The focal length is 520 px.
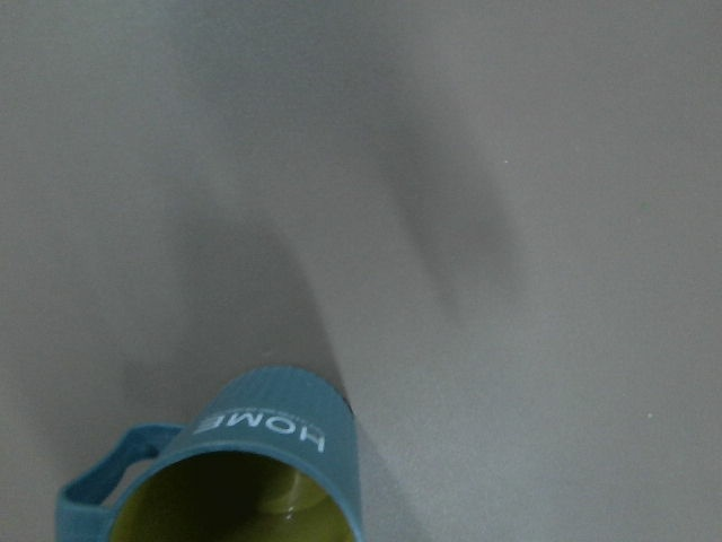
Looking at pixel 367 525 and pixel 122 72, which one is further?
pixel 367 525

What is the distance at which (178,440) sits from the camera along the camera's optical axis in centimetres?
17.5

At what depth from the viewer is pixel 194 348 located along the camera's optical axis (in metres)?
0.252

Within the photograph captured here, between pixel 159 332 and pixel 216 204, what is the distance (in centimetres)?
6.7

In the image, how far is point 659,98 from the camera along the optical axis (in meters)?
0.243

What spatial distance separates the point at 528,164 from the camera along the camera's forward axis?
24.5cm

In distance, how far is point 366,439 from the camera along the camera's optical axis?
258 millimetres

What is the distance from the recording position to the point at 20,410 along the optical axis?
0.254 metres

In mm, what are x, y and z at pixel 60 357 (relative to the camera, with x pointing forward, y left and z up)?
(252, 146, -43)

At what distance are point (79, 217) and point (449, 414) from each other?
201 mm

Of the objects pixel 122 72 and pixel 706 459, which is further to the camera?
pixel 706 459

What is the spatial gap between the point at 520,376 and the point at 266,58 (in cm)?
19.3

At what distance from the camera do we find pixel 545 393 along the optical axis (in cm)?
25.6

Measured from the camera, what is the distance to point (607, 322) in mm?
253

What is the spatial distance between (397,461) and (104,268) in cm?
17.0

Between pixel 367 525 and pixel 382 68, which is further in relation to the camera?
pixel 367 525

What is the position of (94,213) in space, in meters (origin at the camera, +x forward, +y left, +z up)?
(0.245, 0.126, 0.026)

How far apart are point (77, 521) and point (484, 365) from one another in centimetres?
17.9

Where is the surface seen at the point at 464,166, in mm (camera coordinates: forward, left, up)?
(245, -48, 48)

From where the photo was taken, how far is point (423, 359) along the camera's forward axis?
0.833ft

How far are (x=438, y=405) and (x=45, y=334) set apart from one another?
0.193 meters
